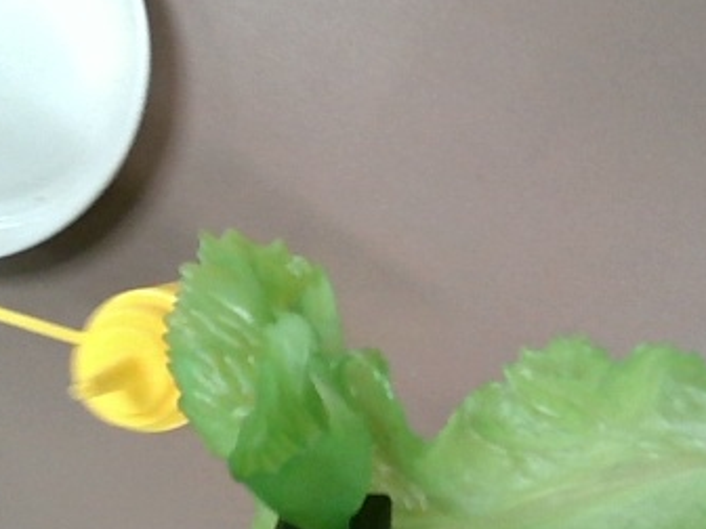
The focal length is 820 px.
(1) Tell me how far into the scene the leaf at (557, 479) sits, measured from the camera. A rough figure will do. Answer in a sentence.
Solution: The camera is 172 mm from the leaf at (557, 479).
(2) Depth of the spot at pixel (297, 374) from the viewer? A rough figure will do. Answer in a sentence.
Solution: I'd say 147 mm.
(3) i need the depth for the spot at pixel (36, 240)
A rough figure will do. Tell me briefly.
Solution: Close to 401 mm.
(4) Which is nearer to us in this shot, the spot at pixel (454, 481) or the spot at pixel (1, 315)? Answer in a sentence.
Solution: The nearer one is the spot at pixel (454, 481).
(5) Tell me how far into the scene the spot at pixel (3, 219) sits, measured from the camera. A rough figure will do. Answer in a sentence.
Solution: It's 418 mm away.
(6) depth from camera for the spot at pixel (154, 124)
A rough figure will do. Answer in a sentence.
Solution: I'd estimate 415 mm.
